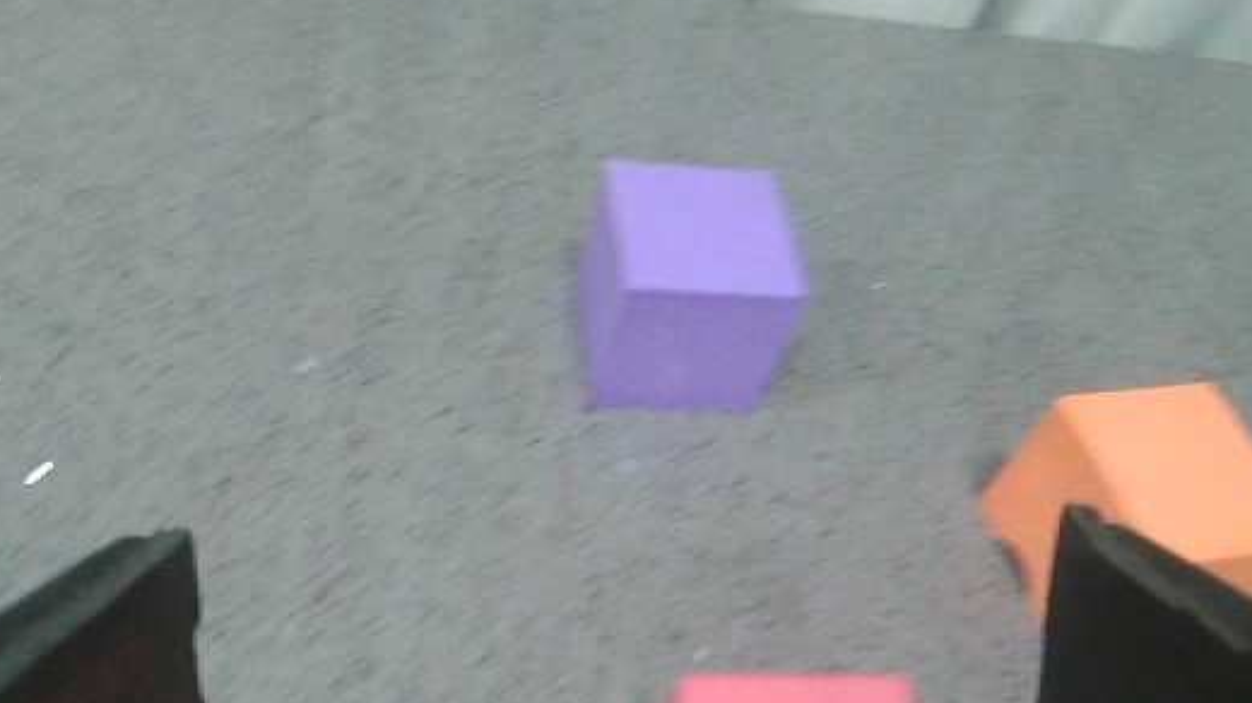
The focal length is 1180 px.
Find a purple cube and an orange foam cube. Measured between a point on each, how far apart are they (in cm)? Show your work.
Purple cube: pixel (694, 287), depth ≈ 36.7 cm
Orange foam cube: pixel (1171, 463), depth ≈ 35.6 cm
Difference in the image plane ≈ 15.2 cm
Depth difference = 36.7 - 35.6 = 1.1 cm
Total distance = √(difference in the image plane² + depth difference²) = √(15.2² + 1.1²) = 15.2 cm
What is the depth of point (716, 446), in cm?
40.2
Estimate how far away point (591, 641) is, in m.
0.344
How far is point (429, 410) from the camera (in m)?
0.390
